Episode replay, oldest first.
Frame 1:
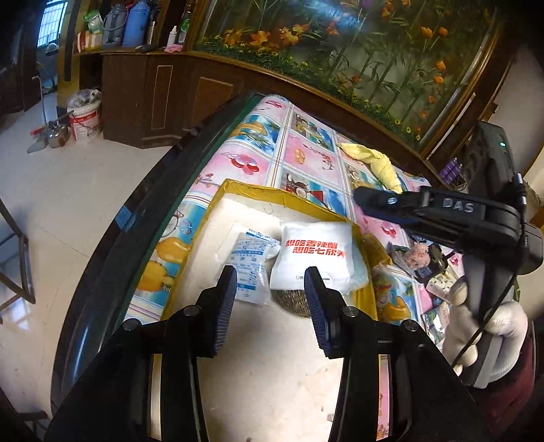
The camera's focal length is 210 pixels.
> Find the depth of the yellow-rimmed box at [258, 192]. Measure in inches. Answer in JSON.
{"estimate_in": 9.7}
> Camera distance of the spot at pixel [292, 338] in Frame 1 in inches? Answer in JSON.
{"estimate_in": 7.2}
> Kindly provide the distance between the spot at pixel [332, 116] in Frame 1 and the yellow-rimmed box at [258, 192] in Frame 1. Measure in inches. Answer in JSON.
{"estimate_in": 46.3}
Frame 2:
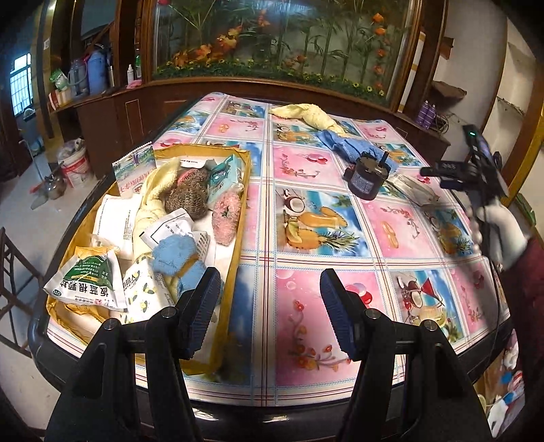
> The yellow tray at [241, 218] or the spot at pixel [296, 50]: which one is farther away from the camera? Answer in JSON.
{"estimate": "spot at pixel [296, 50]"}
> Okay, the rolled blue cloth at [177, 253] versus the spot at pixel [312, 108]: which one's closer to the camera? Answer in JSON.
{"estimate": "rolled blue cloth at [177, 253]"}
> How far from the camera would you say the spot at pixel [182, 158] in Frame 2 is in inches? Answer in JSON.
{"estimate_in": 12.3}
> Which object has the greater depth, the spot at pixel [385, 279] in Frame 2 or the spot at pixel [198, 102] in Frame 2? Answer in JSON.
{"estimate": "spot at pixel [198, 102] in Frame 2"}
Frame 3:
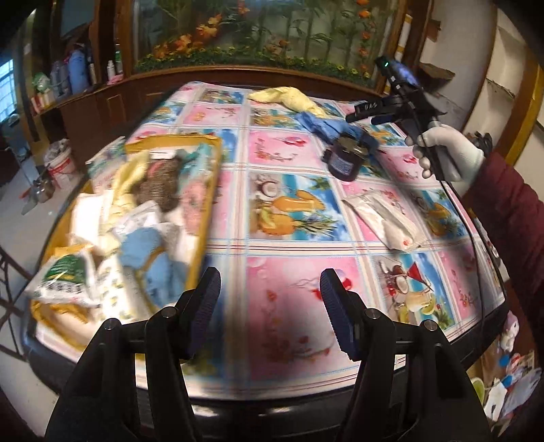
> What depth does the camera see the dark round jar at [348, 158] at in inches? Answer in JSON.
{"estimate_in": 11.8}
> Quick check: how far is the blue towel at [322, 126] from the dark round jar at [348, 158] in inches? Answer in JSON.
{"estimate_in": 4.9}
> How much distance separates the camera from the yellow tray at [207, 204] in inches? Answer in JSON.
{"estimate_in": 7.7}
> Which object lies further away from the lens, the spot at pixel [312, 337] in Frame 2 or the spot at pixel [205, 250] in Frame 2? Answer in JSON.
{"estimate": "spot at pixel [205, 250] in Frame 2"}
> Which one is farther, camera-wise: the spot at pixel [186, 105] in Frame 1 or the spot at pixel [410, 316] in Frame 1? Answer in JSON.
{"estimate": "spot at pixel [186, 105] in Frame 1"}
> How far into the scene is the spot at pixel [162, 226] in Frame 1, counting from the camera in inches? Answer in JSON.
{"estimate_in": 8.2}
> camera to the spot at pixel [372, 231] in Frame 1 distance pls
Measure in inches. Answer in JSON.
{"estimate_in": 13.6}
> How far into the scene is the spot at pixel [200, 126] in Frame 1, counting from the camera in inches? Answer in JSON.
{"estimate_in": 14.1}
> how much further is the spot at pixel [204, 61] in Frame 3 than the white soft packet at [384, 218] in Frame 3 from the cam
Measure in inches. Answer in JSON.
{"estimate_in": 29.1}
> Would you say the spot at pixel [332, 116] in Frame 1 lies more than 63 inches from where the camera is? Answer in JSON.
{"estimate": false}
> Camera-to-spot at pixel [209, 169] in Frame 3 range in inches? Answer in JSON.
{"estimate_in": 9.2}
